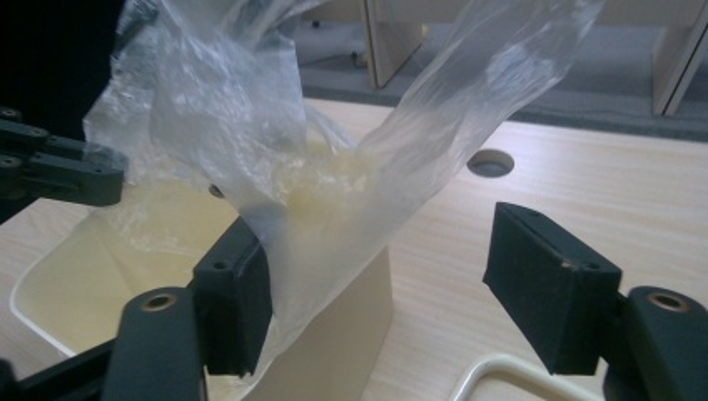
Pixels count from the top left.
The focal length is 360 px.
Question: which is deeper pixel (426, 19) or pixel (251, 326)
Answer: It's pixel (426, 19).

Question: which is deeper pixel (343, 65) or pixel (343, 208)
Answer: It's pixel (343, 65).

Question: which is deeper pixel (94, 176) or pixel (424, 30)
Answer: It's pixel (424, 30).

Question: Pixel (424, 30) is how far from pixel (343, 208)? Roughly is fine.
Answer: I get 231 cm.

